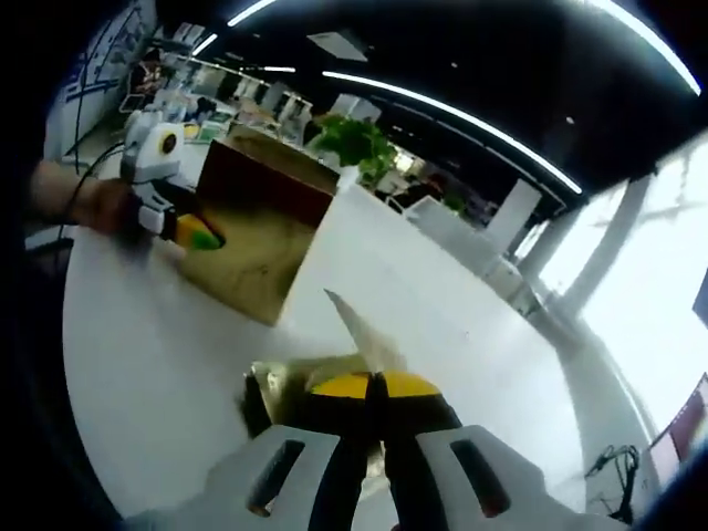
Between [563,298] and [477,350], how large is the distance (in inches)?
106.56

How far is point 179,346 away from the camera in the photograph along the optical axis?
143 millimetres

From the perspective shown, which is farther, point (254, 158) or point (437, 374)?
point (437, 374)

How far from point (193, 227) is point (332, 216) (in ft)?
1.549

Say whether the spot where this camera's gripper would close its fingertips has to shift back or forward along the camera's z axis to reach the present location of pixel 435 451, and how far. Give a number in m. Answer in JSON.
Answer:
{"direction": "back", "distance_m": 0.077}

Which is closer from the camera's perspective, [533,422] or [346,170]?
[533,422]

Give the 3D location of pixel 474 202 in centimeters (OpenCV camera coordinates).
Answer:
(227.4, -141.6, 479.9)

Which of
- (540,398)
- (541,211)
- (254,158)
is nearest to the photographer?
(254,158)

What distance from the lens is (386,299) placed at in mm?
412

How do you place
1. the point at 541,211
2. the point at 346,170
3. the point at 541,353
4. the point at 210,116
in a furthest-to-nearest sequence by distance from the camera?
the point at 541,211 → the point at 346,170 → the point at 541,353 → the point at 210,116

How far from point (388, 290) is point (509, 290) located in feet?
8.806

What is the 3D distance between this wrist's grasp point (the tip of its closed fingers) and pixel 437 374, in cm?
22.2

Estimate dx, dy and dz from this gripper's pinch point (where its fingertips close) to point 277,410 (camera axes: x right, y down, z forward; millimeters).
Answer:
(-75, 42, -2)

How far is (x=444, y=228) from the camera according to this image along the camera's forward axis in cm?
122.6

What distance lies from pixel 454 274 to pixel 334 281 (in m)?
0.547

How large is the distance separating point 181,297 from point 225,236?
0.086 m

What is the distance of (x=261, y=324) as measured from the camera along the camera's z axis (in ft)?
0.730

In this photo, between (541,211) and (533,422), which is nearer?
(533,422)

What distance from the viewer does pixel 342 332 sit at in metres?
0.284

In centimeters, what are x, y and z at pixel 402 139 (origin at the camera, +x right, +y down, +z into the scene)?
(66.0, -282.9, 470.3)

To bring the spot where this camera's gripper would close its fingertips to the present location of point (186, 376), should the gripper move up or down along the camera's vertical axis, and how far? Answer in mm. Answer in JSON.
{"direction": "down", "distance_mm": 34}

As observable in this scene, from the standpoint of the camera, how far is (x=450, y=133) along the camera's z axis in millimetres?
4354

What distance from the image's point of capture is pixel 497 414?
28.3 cm

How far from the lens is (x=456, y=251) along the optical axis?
121.2 centimetres

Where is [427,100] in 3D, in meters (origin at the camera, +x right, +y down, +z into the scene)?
(1.006, -3.043, 3.437)

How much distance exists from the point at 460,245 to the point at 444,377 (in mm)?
993

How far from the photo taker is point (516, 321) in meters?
0.789
